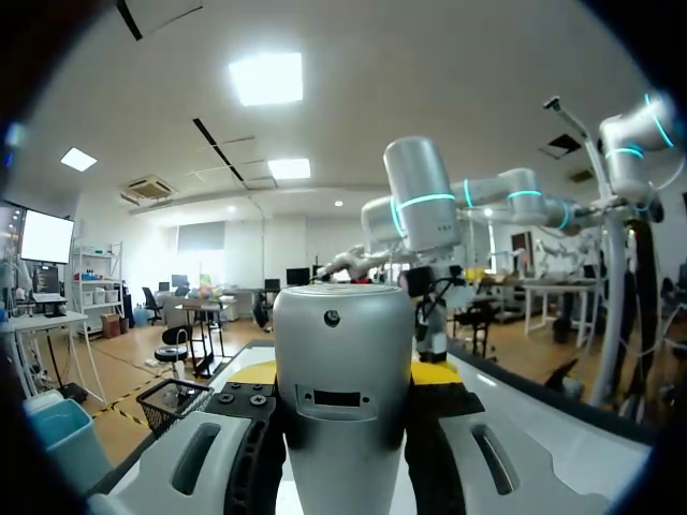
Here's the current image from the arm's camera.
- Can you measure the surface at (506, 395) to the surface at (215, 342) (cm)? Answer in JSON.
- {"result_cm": 346}
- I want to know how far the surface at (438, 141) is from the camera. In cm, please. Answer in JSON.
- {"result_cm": 245}
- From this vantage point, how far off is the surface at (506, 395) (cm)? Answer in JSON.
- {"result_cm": 29}
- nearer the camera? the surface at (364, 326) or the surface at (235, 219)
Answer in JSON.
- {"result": "surface at (364, 326)"}
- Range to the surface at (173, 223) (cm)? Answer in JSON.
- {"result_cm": 433}
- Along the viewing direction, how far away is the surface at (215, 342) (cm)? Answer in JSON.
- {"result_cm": 277}
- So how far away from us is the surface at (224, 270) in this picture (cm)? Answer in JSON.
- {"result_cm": 453}
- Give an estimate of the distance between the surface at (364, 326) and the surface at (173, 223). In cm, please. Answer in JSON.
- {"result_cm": 618}
